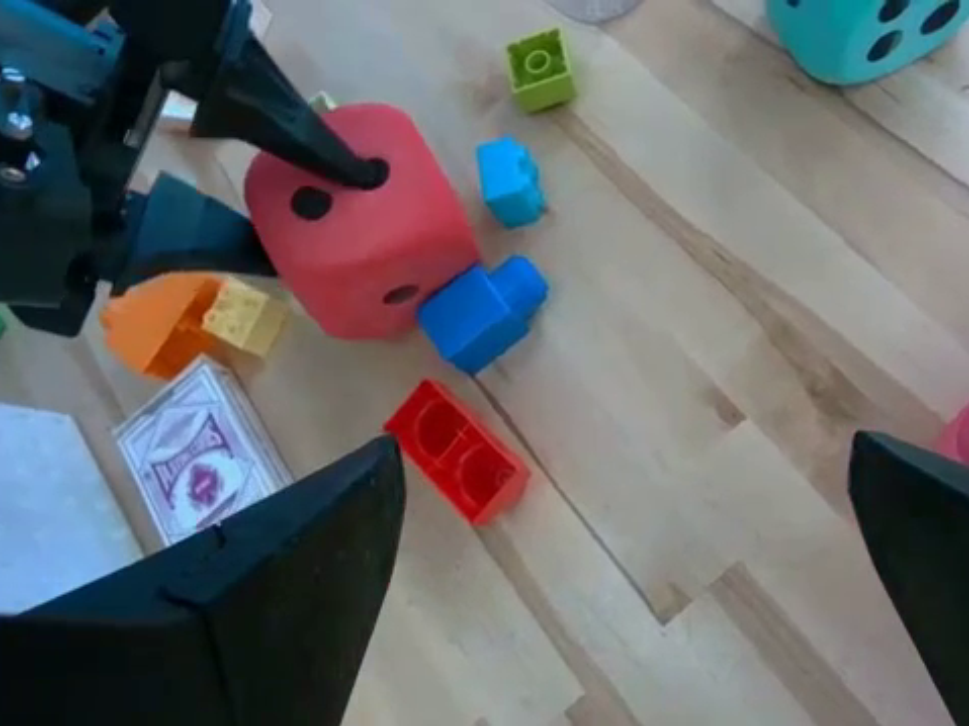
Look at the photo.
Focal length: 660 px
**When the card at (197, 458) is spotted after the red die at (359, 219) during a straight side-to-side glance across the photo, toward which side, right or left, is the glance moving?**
Left.

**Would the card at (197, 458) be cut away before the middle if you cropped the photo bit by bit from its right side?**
No.

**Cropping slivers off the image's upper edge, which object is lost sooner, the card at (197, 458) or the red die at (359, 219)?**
The red die.

